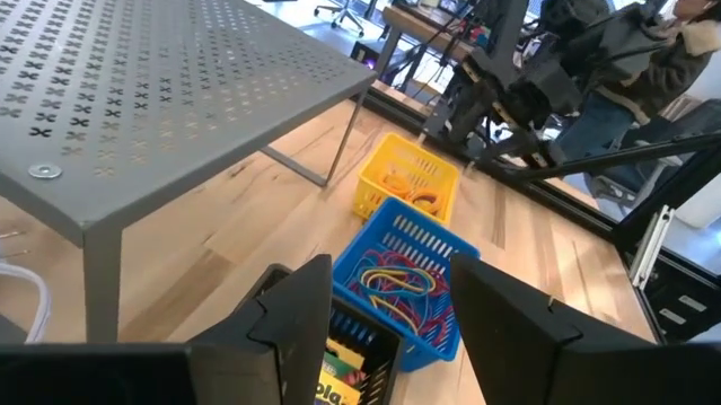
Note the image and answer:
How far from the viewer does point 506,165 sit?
0.706m

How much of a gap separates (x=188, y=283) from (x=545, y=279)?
0.447 metres

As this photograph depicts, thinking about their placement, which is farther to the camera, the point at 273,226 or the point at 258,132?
the point at 273,226

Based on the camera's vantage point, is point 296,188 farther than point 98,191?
Yes

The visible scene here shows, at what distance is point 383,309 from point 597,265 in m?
0.451

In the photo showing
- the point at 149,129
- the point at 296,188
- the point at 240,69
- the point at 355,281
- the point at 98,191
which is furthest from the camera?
the point at 296,188

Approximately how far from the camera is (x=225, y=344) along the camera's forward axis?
0.056 m

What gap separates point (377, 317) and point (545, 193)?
1.825 ft

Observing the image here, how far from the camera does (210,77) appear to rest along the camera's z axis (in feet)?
0.784

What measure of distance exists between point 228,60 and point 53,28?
0.326 feet

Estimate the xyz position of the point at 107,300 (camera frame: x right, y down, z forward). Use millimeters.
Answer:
(-112, 44, 161)

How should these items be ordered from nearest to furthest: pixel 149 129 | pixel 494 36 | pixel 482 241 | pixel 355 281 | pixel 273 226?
pixel 149 129, pixel 355 281, pixel 273 226, pixel 482 241, pixel 494 36

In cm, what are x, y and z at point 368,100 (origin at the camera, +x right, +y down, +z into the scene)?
(1.5, -19.9, 71.8)

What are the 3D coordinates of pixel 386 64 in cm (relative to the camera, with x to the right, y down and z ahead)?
(14.7, -78.5, 208.5)

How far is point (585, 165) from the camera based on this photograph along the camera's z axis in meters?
0.634

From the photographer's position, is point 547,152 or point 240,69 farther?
point 547,152

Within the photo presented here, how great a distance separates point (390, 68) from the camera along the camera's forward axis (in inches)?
90.73

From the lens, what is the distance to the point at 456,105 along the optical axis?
67.2 centimetres

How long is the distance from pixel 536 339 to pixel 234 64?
270mm

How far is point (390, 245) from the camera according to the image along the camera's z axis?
409 millimetres

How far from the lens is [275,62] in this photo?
0.301 metres

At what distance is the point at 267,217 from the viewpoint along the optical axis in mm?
386

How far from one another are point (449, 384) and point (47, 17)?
38.7 cm
